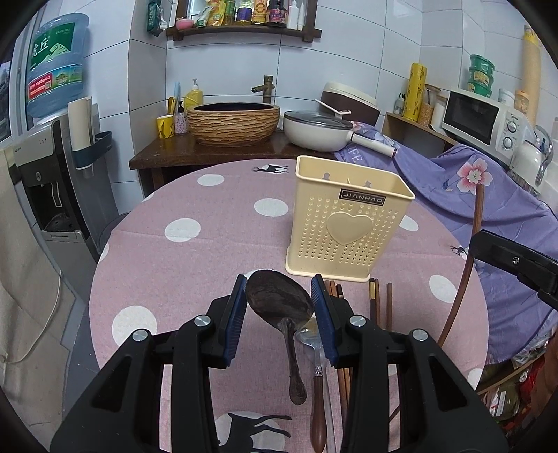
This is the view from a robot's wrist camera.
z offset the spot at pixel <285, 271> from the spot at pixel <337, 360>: 24.6 centimeters
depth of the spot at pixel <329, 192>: 22.0 centimeters
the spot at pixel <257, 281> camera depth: 11.3 centimeters
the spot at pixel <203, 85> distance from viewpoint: 88.7 centimeters
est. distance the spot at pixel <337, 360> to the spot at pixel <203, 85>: 119.5 centimeters
